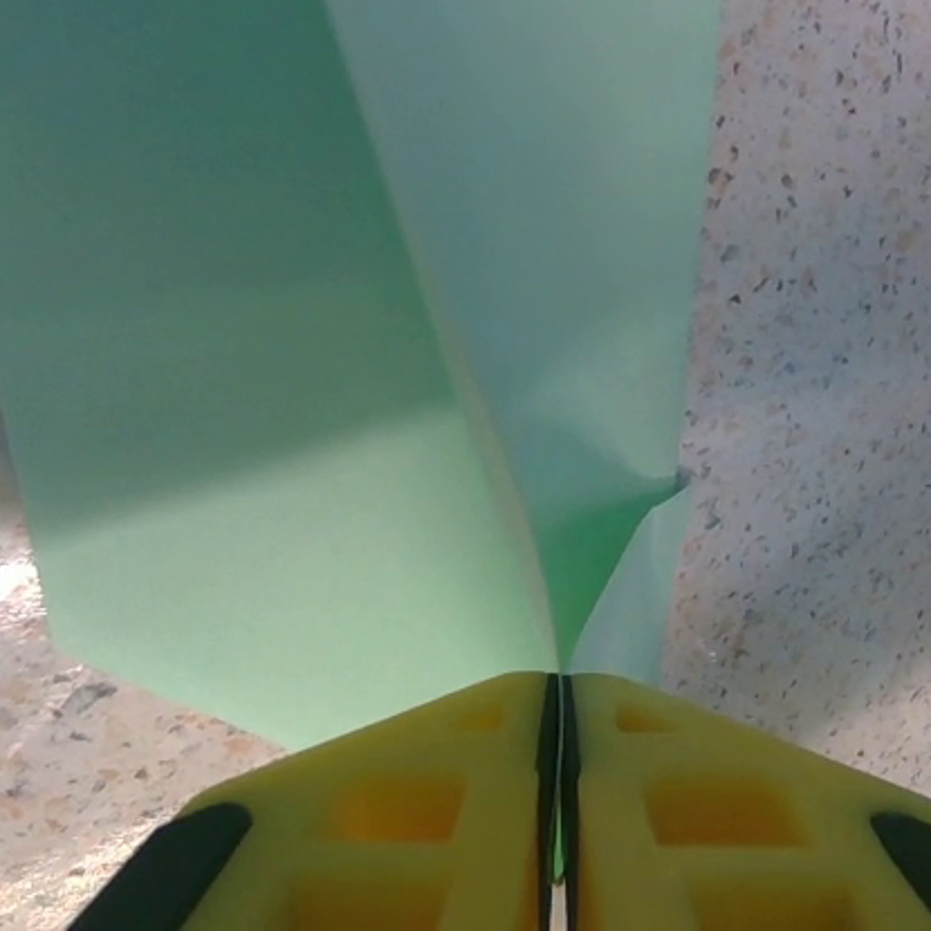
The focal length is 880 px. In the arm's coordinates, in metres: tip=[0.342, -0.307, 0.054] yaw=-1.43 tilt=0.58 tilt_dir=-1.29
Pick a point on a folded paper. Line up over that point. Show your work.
Folded paper: at (281, 256)
Going straight down, the gripper lands at: (405, 536)
Gap right in the picture ~ -0.012 m
Gap up in the picture ~ 0.042 m
Picture right, in the arm's axes = (cos(yaw), sin(yaw)) = (cos(-1.43), sin(-1.43)) = (0.140, -0.990)
Picture up, in the arm's axes = (-sin(yaw), cos(yaw)) = (0.990, 0.140)
Move = gap right * picture right + gap up * picture up = -0.012 * (0.140, -0.990) + 0.042 * (0.990, 0.140) = (0.040, 0.018) m
Target = tip + move = (0.342, -0.307) + (0.040, 0.018) = (0.382, -0.289) m
Length of the move = sqrt(0.040**2 + 0.018**2) = 0.044 m
Lined up before the move (within 0.02 m)? 0.044 >= 0.02, so no
